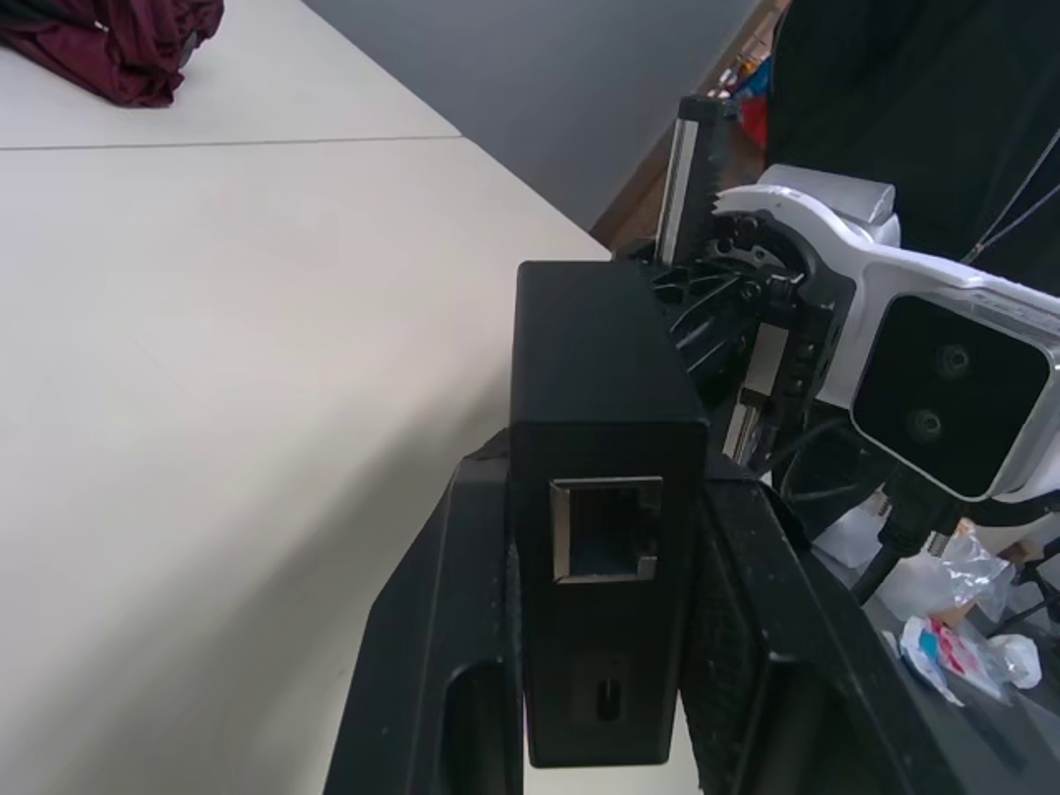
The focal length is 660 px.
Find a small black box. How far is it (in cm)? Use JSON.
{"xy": [600, 497], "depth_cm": 6.9}
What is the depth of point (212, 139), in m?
0.34
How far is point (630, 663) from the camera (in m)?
0.08
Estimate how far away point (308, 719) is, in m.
0.17
